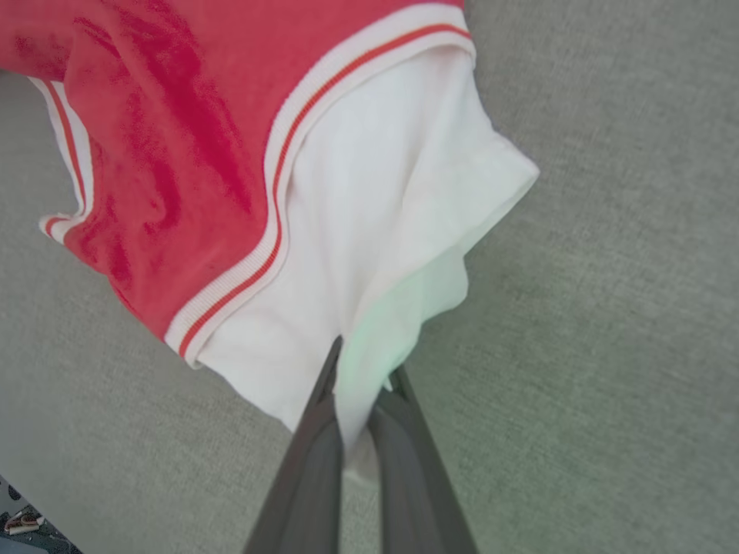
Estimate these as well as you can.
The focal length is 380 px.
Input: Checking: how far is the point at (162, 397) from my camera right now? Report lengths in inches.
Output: The point at (162, 397) sits about 6.5 in away.
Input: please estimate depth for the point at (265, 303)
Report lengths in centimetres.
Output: Around 13.6 cm.
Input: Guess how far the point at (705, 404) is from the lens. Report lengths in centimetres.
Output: I'd say 12.4 cm.
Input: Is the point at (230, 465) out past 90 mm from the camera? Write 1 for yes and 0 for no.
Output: 1
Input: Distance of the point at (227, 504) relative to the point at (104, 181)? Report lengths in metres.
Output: About 0.148 m apart.
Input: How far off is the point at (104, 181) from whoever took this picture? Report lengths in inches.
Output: 6.3 in.
